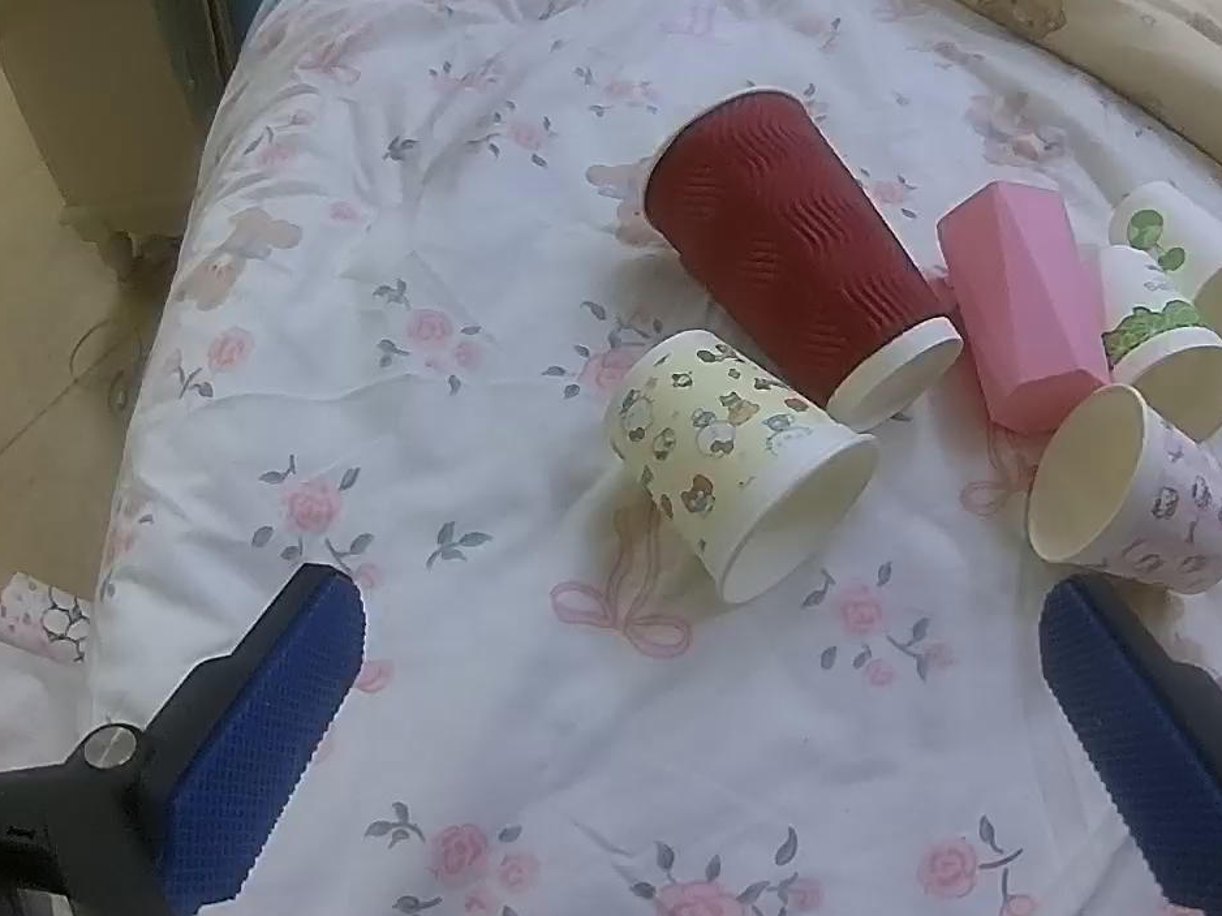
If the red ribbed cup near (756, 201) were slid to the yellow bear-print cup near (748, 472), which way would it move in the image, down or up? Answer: Down.
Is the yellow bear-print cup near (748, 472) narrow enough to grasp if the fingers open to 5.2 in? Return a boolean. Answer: True
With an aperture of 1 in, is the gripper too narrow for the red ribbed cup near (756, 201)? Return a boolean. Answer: True
